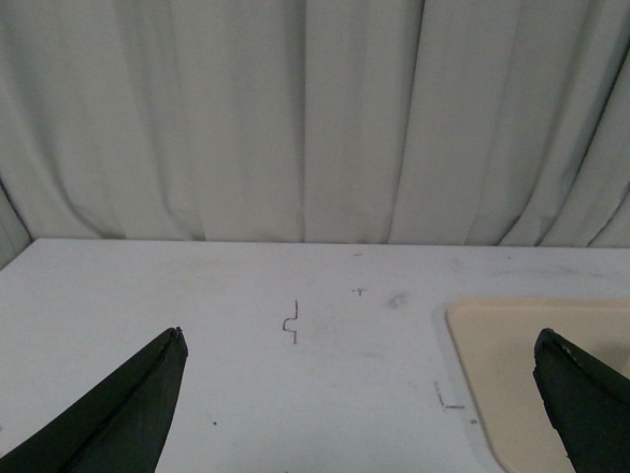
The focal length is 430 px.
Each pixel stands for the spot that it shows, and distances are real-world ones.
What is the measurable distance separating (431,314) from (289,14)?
1.181 ft

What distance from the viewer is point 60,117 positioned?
0.514m

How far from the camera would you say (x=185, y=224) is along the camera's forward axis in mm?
608

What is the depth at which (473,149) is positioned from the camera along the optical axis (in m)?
0.524

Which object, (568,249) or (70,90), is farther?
(568,249)

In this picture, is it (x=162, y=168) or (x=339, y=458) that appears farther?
(x=162, y=168)

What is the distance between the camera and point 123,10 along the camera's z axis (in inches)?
17.10

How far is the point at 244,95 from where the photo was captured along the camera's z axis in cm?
48.3

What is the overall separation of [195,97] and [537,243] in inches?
19.97

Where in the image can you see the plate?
(528, 376)

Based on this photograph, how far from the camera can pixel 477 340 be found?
1.495ft

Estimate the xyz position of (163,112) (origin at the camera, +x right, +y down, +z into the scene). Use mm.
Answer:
(-178, -146, 505)

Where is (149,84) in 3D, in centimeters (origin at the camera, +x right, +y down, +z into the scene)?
(-18.7, -17.2, 48.4)

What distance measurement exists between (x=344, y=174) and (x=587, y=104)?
0.288m

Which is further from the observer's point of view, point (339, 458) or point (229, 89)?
point (229, 89)

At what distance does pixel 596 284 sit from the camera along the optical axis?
54.3cm

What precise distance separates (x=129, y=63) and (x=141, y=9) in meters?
0.057

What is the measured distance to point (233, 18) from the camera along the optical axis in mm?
437
